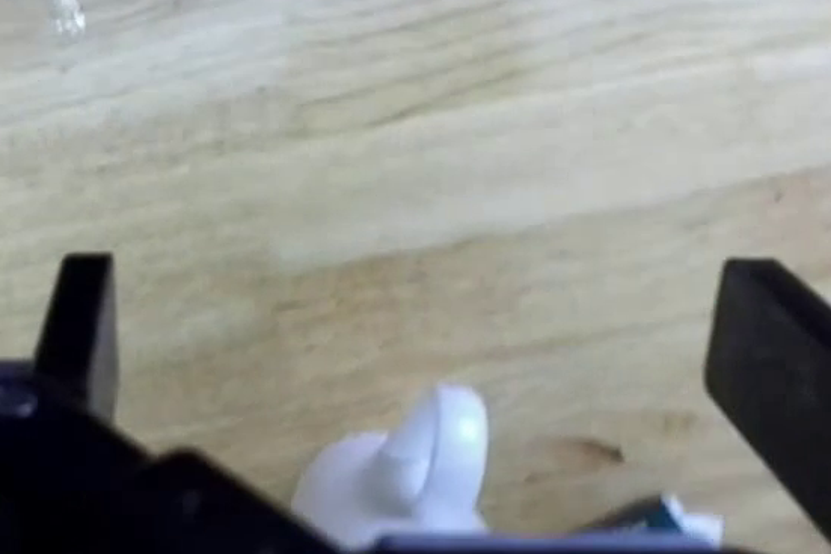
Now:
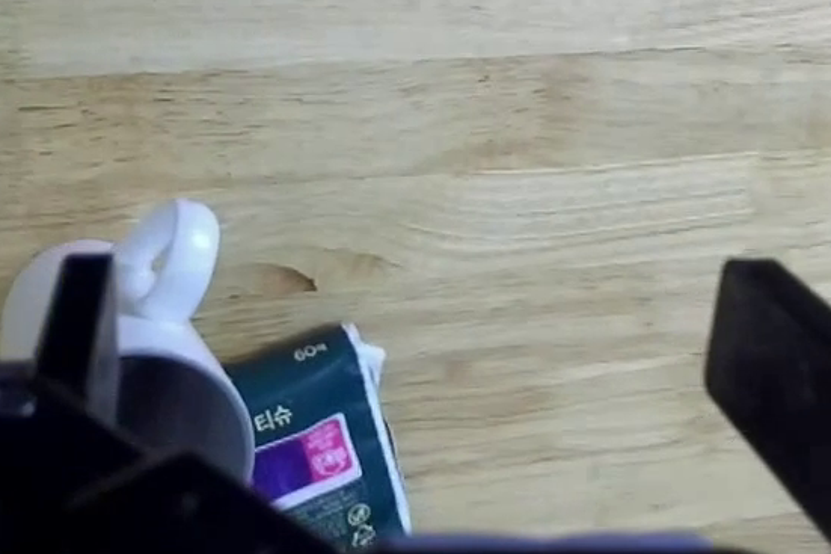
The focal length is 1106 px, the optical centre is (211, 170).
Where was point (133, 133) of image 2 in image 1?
[394, 314]
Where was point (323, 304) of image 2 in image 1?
[636, 475]
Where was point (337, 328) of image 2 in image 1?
[657, 500]
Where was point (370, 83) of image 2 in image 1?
[643, 223]
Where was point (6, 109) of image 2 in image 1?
[264, 308]
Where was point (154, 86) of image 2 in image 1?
[408, 263]
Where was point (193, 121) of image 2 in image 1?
[455, 292]
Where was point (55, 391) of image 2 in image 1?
on the gripper
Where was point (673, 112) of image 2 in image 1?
out of view
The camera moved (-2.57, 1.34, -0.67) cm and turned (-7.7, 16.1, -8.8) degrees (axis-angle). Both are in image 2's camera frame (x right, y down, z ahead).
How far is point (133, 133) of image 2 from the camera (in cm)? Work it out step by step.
In image 1: (394, 314)
Lens distortion: small
Corrected for the turn = (394, 314) rotated by (7.7, -16.1, 8.8) degrees = (69, 166)
Disparity in x = 69 − 133 = -64 px
Pixels from centre = 69 − 211 = -142 px
Depth = (focal length × move right − pixels from centre × move ahead) / disparity = (1106 × (-2.57) − (-142) × (-0.67)) / (-64) = (-2842.42 − 95.14) / (-64) = -2937.56 / (-64) = 45.9 cm
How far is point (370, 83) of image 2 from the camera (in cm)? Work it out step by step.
In image 1: (643, 223)
Lens distortion: small
Corrected for the turn = (643, 223) rotated by (7.7, -16.1, 8.8) degrees = (312, 113)
Disparity in x = 312 − 370 = -58 px
Pixels from centre = 312 − 211 = 101 px
Depth = (focal length × move right − pixels from centre × move ahead) / disparity = (1106 × (-2.57) − 101 × (-0.67)) / (-58) = (-2842.42 − (-67.67)) / (-58) = -2774.75 / (-58) = 47.8 cm
